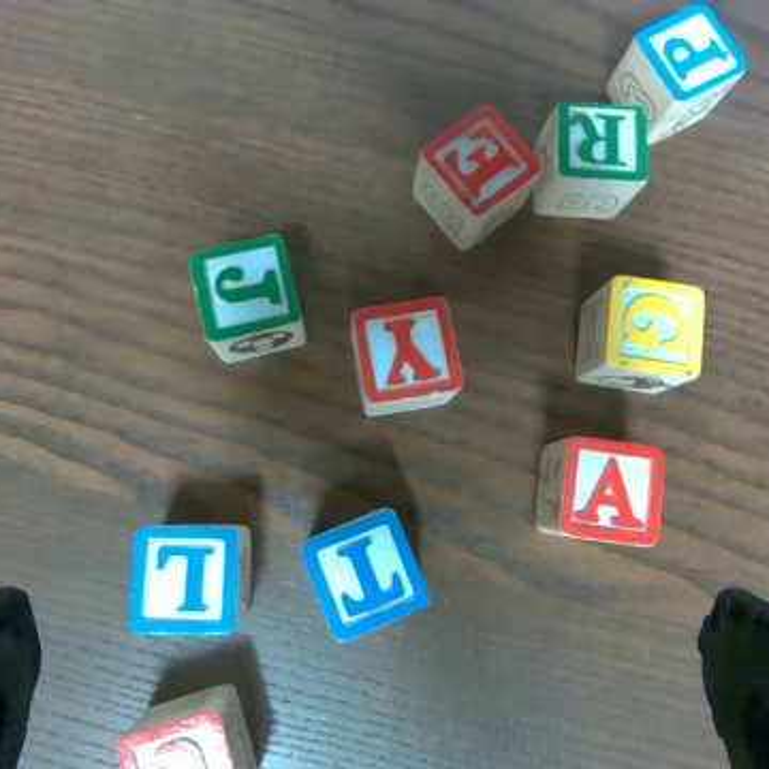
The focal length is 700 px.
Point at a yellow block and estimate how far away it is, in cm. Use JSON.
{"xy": [654, 344], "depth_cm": 21.6}
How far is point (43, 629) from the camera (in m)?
0.225
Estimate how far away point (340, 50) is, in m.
0.264
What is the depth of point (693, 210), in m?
0.256
